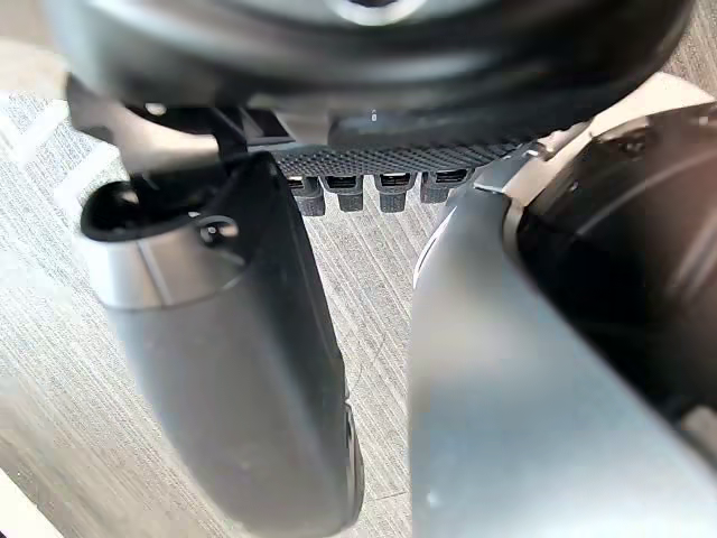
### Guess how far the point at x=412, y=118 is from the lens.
0.051 metres.

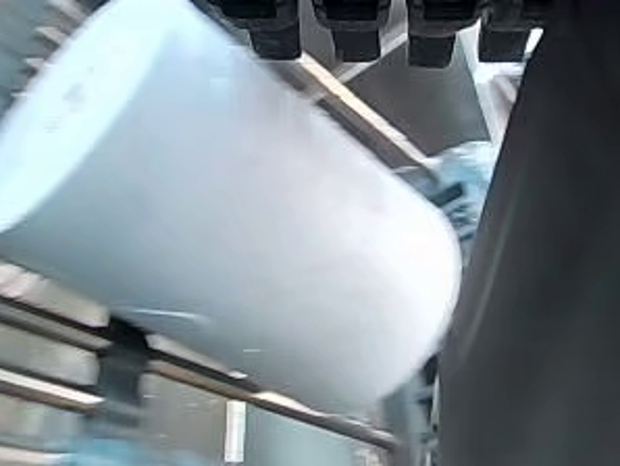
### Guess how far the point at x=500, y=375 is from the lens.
0.063 metres.

